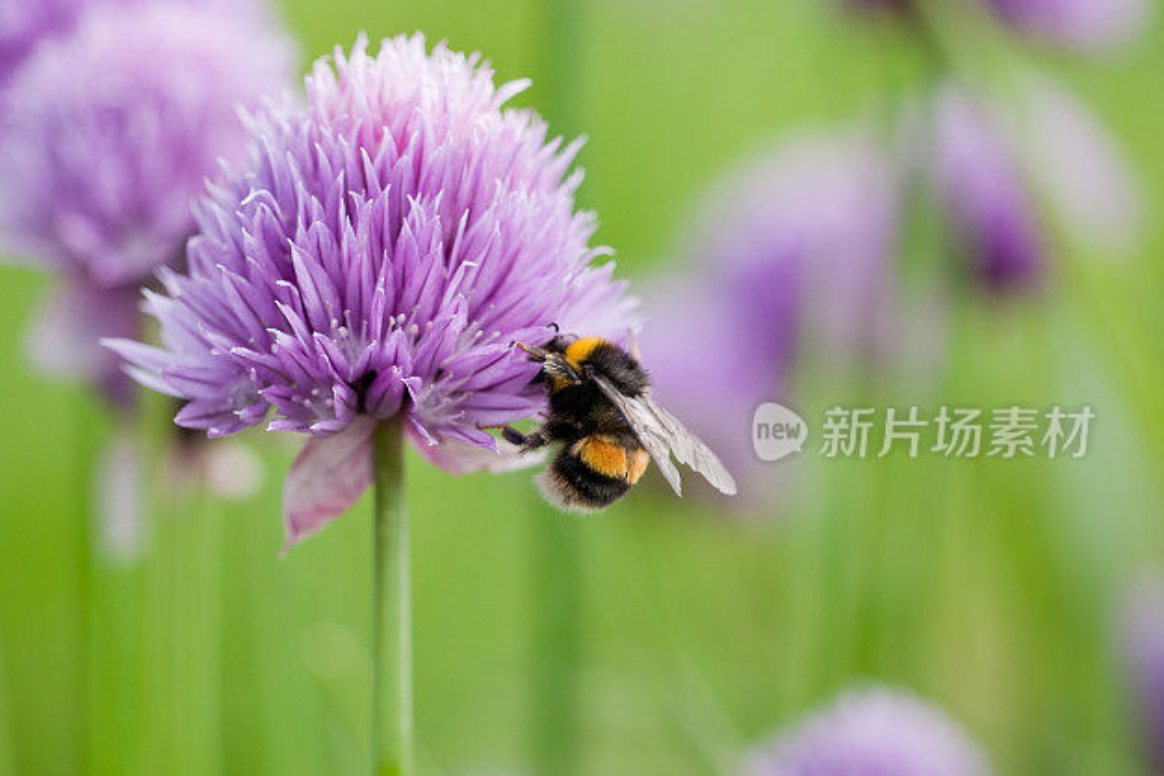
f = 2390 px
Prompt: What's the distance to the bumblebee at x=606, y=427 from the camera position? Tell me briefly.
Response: The depth of the bumblebee at x=606, y=427 is 14.7 cm.

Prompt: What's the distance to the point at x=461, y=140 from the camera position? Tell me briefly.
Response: The depth of the point at x=461, y=140 is 13.6 cm.

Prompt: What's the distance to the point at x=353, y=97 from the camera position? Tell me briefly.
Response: The depth of the point at x=353, y=97 is 13.5 cm.

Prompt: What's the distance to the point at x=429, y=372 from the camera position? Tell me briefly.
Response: The depth of the point at x=429, y=372 is 13.5 cm.

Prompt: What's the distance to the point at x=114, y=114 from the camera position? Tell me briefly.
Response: The depth of the point at x=114, y=114 is 16.8 cm.

